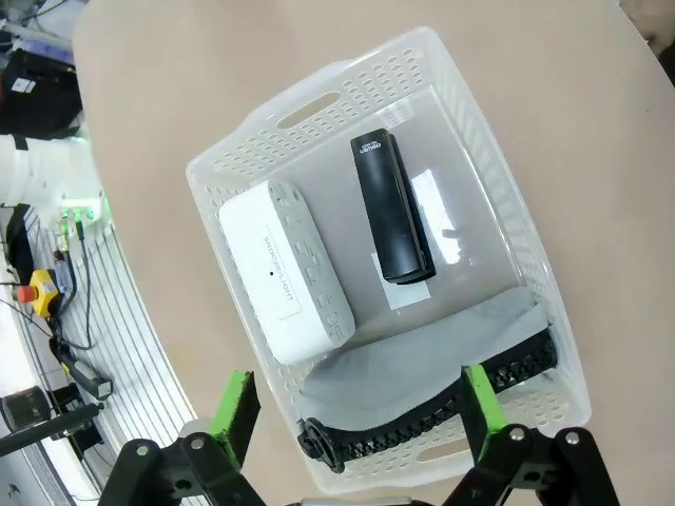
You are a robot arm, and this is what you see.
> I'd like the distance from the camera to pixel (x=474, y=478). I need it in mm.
Approximately 86 mm
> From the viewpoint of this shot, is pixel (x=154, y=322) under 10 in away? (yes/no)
No
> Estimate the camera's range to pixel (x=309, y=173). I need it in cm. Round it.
Approximately 29 cm
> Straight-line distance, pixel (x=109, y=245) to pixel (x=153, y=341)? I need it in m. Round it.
Approximately 0.17 m
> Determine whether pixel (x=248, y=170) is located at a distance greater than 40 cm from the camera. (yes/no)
No
